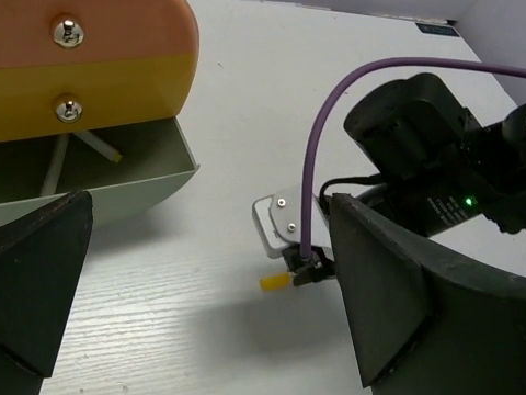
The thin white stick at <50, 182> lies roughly 30.6 centimeters from the fingertips.
